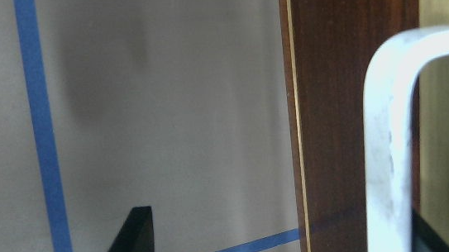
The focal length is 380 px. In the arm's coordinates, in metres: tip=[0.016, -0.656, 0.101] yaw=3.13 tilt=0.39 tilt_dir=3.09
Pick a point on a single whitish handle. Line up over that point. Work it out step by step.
Single whitish handle: pixel (388, 149)
Going straight down, the gripper lands at: (197, 144)
Gap right in the image ≈ 0.023 m
Gap up in the image ≈ 0.037 m
Image right, in the arm's axes = (cos(yaw), sin(yaw)) = (cos(3.13), sin(3.13)) = (-1.000, 0.012)
Image up, in the arm's axes = (-sin(yaw), cos(yaw)) = (-0.012, -1.000)
Move = gap right × image right + gap up × image up = 0.023 × (-1.000, 0.012) + 0.037 × (-0.012, -1.000) = (-0.023, -0.037) m
Goal = tip + move = (0.016, -0.656) + (-0.023, -0.037) = (-0.007, -0.693) m
Distance to move = √((-0.023)² + (-0.037)²) = 0.044 m
Lined up to begin with (within 0.02 m)? 0.044 ≥ 0.02, so no
